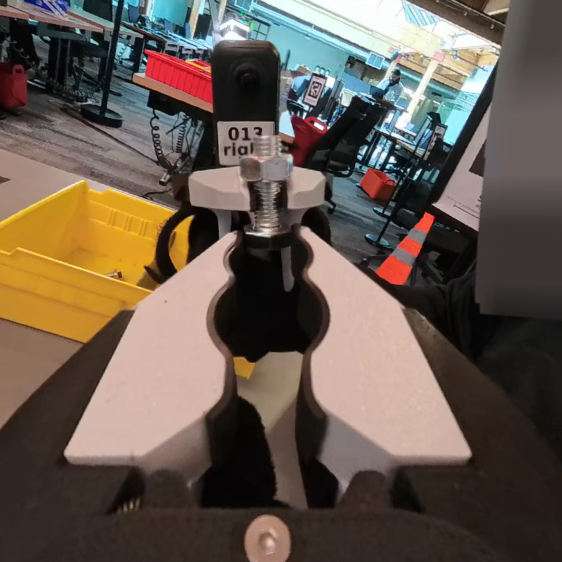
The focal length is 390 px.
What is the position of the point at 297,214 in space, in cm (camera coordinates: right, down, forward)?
(0.7, -2.9, 17.0)

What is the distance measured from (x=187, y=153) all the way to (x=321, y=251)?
3500mm

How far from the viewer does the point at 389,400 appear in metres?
0.073

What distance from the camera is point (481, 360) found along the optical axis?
38.1cm

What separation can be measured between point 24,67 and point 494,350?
3.906 m

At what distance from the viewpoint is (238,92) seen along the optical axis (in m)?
0.250

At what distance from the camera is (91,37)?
4050mm

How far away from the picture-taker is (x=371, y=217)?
4.275m

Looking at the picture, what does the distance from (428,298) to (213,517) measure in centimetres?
42.0

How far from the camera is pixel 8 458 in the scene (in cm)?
6.2

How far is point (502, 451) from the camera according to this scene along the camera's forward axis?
0.065 m

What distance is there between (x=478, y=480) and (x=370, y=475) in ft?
0.054

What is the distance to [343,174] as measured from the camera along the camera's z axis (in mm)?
3648

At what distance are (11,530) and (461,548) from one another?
60 mm

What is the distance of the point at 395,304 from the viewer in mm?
96

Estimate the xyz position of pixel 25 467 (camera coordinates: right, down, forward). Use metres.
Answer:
(-0.040, 0.029, 0.061)

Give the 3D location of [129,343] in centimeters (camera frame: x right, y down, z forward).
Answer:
(-3.3, 1.3, 8.4)
